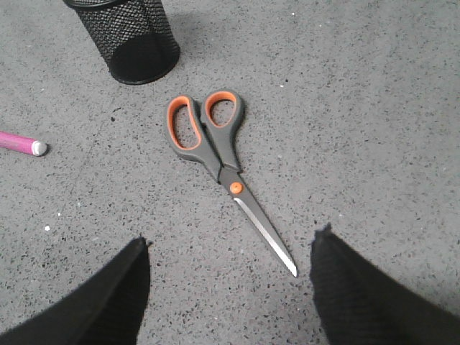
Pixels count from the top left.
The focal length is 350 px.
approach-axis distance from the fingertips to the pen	23 centimeters
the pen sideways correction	left 19 centimeters
